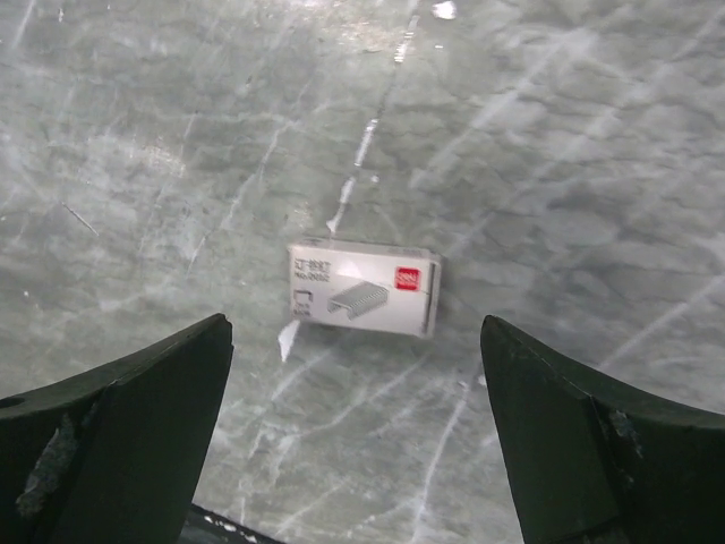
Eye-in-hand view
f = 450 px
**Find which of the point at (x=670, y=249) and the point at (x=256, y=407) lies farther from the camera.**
the point at (x=256, y=407)

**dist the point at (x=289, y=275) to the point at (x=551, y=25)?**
13.2cm

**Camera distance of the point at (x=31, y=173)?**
18.8cm

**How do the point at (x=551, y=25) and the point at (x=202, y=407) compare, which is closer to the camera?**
the point at (x=202, y=407)

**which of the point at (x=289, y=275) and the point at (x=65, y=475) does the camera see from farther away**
the point at (x=289, y=275)

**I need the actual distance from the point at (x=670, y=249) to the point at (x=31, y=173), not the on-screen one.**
25.9cm

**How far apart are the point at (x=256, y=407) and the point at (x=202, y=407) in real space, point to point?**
9.0cm

